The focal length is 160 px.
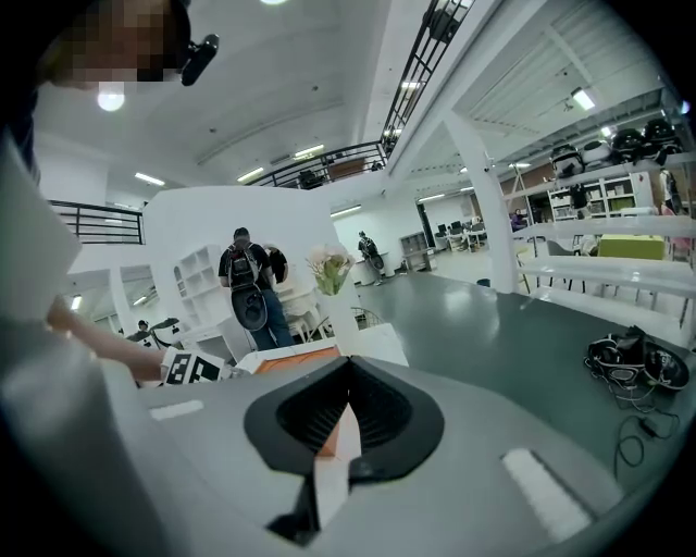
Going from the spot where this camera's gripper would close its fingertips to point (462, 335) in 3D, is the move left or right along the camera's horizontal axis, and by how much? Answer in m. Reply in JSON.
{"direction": "right", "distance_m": 1.081}

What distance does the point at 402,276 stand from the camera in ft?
13.987

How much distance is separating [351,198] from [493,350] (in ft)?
13.498

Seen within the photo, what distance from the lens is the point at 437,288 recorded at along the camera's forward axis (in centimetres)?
273.5

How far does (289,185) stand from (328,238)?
2.464 m

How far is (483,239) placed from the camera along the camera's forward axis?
436.7 cm

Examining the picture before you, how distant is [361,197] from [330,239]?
8.017 ft

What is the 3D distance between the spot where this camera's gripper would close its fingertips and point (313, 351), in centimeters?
38.9

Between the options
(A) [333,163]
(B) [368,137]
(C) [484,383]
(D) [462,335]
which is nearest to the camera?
(C) [484,383]

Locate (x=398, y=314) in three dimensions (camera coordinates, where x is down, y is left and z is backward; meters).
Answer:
(0.559, -0.680, -2.291)

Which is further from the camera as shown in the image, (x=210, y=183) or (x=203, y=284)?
(x=210, y=183)

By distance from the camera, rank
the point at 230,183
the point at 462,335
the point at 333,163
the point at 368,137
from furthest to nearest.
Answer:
the point at 230,183
the point at 368,137
the point at 333,163
the point at 462,335

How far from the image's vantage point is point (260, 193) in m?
2.095

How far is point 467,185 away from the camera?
432.4 centimetres

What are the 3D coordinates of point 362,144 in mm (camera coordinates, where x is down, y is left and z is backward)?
(-3171, -271, -3333)

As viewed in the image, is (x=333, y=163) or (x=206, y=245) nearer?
(x=206, y=245)

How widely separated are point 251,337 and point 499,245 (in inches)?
144.43

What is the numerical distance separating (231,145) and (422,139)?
5.279 meters

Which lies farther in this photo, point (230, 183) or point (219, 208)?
point (230, 183)

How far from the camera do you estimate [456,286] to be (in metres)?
2.524

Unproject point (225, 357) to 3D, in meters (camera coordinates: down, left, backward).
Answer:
(1.343, 2.076, -2.172)

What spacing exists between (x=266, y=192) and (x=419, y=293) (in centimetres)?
299.4

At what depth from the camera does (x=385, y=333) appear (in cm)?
56.3

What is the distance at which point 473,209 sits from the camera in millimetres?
4764

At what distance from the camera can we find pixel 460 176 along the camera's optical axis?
3731mm

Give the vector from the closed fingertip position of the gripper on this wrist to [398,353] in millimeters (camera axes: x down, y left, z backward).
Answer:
(167, -142, -331)

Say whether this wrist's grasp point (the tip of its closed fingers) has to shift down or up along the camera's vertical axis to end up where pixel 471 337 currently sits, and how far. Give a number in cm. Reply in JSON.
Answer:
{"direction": "down", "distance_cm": 51.6}
